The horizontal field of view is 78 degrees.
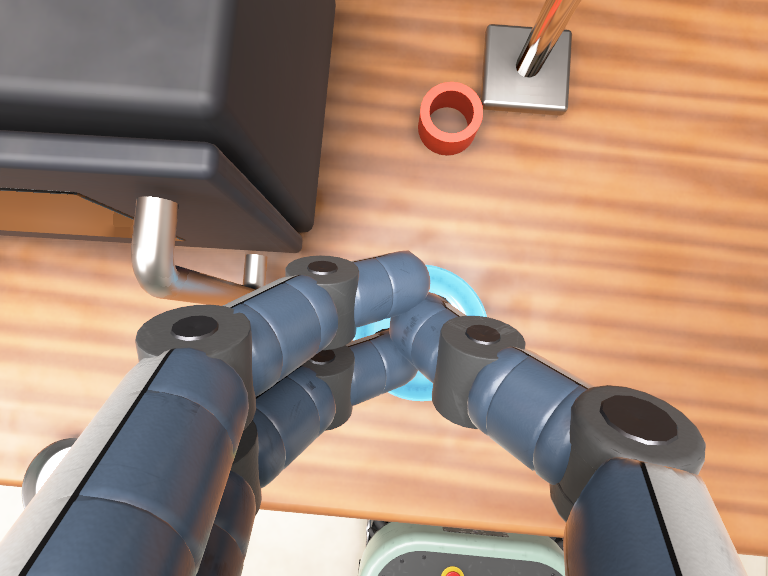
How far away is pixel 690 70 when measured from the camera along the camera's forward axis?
39.4cm

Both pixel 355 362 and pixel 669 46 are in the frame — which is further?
pixel 669 46

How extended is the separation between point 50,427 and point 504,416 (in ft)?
1.348

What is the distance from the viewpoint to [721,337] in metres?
0.376

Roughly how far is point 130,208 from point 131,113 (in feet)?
0.269

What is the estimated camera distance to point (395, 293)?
0.110 meters

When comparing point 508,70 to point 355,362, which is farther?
point 508,70

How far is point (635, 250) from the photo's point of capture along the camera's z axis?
0.382 m

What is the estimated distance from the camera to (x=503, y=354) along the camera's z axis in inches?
3.80

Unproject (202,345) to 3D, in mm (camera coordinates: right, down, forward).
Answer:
(-28, 9, 73)

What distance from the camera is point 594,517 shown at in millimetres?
66

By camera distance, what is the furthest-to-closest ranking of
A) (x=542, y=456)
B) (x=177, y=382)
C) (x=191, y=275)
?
(x=191, y=275) → (x=542, y=456) → (x=177, y=382)

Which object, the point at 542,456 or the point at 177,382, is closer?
the point at 177,382

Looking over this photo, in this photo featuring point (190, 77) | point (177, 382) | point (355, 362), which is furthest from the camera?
point (190, 77)

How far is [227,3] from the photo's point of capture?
172 mm

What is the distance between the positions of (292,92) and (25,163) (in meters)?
0.139

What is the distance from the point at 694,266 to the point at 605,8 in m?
0.227

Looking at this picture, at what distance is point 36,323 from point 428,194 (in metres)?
0.331

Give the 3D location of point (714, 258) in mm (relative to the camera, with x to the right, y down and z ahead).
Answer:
(264, -24, 381)

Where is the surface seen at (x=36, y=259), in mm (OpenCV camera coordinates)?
(-281, -23, 385)

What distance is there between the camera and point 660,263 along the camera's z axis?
15.00 inches

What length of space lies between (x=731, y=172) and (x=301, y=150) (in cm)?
34.5

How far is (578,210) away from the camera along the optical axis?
38.5 cm
